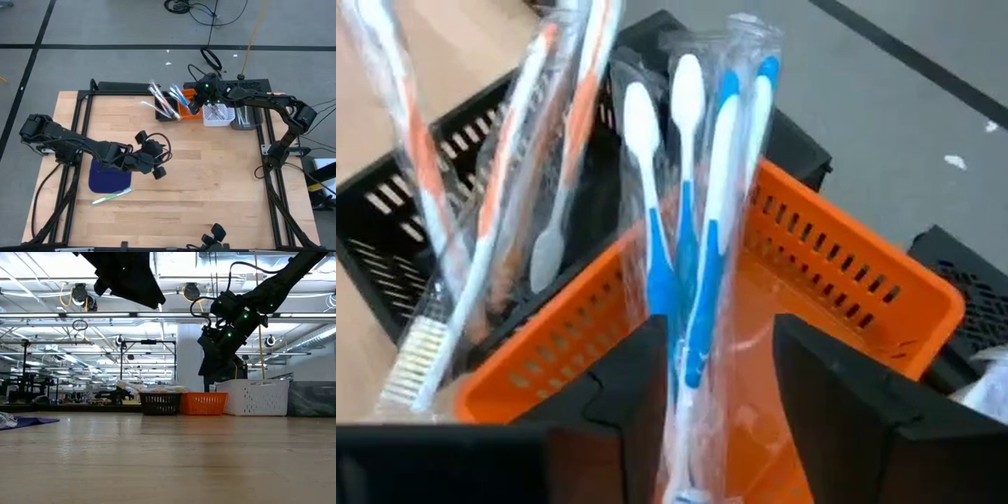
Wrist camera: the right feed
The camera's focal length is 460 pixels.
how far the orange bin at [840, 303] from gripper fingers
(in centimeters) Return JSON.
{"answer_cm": 12.1}
